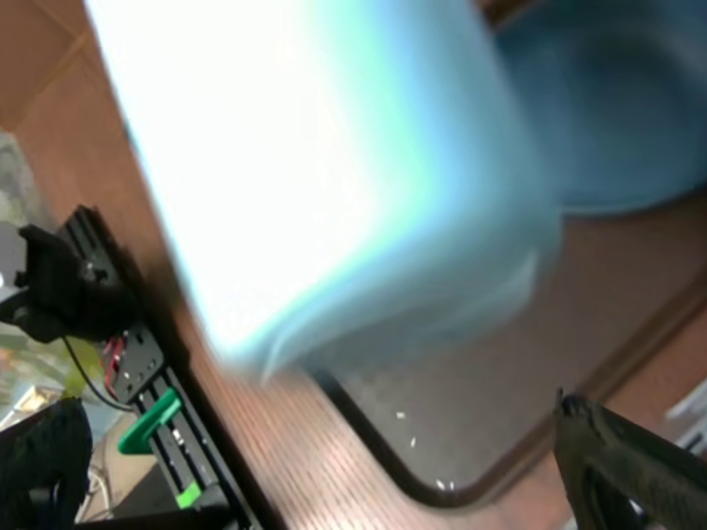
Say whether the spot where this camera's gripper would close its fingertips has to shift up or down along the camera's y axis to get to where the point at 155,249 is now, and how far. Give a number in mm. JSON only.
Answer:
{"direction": "up", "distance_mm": 53}

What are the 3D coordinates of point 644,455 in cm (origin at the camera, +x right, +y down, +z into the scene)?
(4.3, 2.8, 7.5)

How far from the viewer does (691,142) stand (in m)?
0.359

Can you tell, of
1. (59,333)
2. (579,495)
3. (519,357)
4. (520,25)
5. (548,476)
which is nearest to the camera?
(579,495)

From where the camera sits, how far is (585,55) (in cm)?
41.2

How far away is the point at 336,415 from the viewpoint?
0.391 meters

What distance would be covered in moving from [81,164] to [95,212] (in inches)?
4.32

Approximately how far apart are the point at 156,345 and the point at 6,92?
2.105ft

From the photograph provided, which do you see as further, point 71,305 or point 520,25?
point 71,305

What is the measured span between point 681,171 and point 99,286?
1.785 feet

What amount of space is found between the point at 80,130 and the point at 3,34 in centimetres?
21.8

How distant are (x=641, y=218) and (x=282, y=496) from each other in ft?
1.166

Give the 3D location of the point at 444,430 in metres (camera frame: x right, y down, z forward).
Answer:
(0.067, 0.125, 0.366)

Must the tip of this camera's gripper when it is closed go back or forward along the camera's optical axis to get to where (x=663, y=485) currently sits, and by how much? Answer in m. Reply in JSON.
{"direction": "back", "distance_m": 0.023}

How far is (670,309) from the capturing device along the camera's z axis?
1.110ft

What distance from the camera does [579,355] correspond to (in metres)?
0.350

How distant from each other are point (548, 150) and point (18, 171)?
0.942 m

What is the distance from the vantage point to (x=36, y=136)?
775mm

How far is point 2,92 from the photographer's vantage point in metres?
0.777

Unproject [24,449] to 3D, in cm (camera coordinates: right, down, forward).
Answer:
(-5.2, 2.9, 7.1)

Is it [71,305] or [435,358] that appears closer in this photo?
[435,358]

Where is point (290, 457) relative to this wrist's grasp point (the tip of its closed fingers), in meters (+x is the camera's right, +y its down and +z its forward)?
(-0.046, 0.131, 0.313)

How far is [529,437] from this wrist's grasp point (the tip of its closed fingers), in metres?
0.294

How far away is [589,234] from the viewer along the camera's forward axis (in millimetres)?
375

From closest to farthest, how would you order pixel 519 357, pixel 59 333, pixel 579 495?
pixel 579 495 < pixel 519 357 < pixel 59 333

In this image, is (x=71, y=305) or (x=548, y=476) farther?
(x=71, y=305)

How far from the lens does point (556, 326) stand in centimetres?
36.3
